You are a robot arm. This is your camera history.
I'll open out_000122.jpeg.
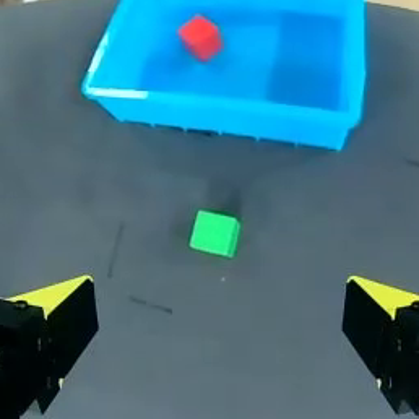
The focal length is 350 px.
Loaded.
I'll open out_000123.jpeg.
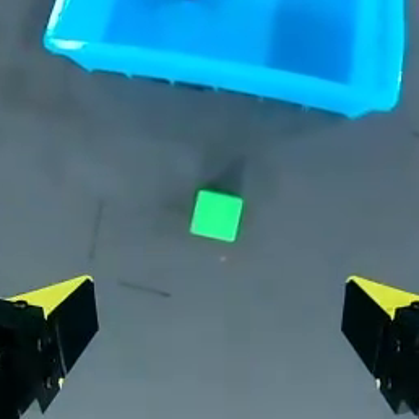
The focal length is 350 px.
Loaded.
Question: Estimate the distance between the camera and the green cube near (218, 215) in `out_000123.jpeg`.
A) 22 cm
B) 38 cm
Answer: A) 22 cm

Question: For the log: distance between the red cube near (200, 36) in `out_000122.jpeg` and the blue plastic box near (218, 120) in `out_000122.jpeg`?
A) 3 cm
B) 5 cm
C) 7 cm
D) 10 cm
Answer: D) 10 cm

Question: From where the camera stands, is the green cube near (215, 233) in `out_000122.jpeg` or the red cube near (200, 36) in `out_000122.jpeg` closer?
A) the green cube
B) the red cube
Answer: A) the green cube

